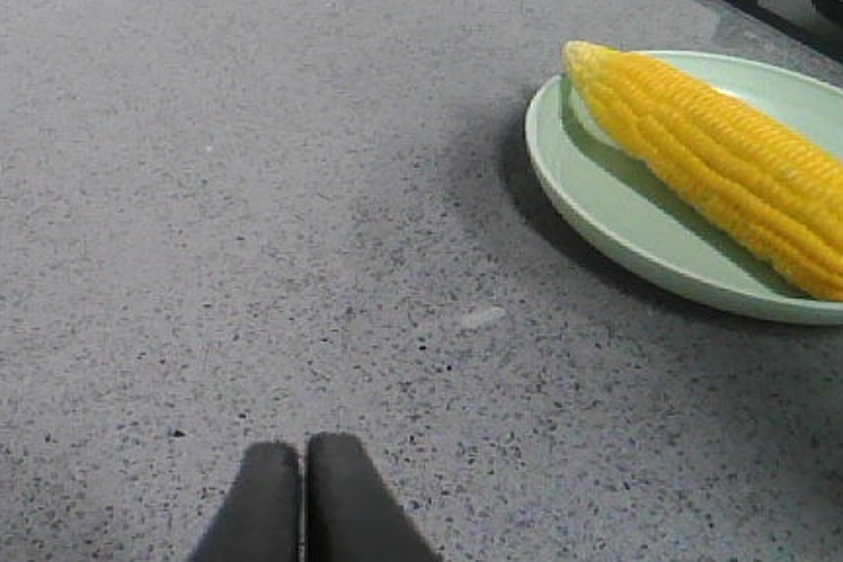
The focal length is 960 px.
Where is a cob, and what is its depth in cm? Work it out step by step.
Pixel: (812, 215)
Endpoints: (700, 214), (761, 114)
Size in pixels = sqrt((761 - 700)^2 + (214 - 114)^2) = 117 px
True size: about 4.8 cm
Distance = focal length * true size / size in pixels = 960 * 4.8 / 117 = 39.4 cm
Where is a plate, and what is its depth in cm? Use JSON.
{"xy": [607, 194], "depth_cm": 43.3}
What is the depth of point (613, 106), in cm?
44.8
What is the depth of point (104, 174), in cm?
43.4
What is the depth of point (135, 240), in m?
0.40
